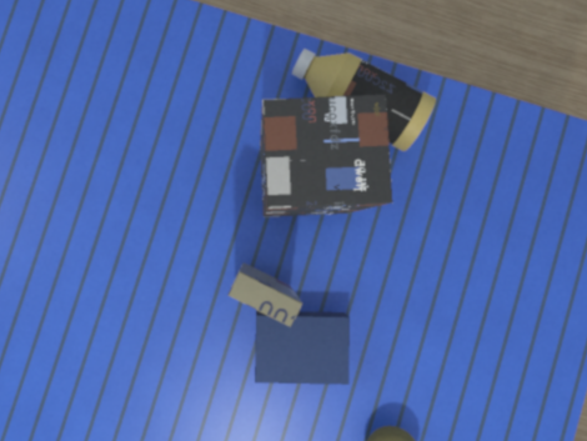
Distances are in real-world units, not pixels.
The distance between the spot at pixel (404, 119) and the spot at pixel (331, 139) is 17 cm.
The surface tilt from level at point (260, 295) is 0 degrees.
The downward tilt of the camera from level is 85 degrees.
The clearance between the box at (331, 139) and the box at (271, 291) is 6 cm.
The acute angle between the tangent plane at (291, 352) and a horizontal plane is 0 degrees.
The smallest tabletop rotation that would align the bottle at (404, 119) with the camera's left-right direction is 28 degrees.
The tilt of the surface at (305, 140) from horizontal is 0 degrees.
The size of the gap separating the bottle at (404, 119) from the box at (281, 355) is 19 cm.
